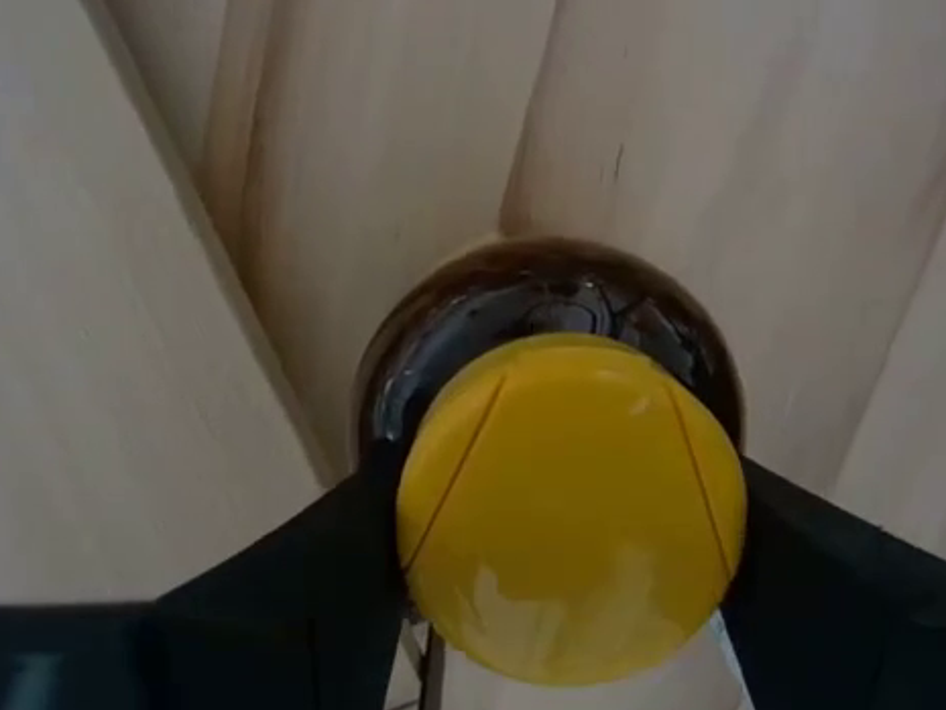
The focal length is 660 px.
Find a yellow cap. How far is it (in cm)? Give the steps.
Location: (572, 495)
Edge pixels: (503, 671), (639, 354)
Size in pixels = √((639 - 503)² + (671 - 354)²) = 345 px
True size ≈ 4.6 cm
Depth = focal length × true size / size in pixels = 660 × 4.6 / 345 = 8.8 cm
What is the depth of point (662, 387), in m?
0.082
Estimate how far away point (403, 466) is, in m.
0.096
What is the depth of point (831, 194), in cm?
21.0
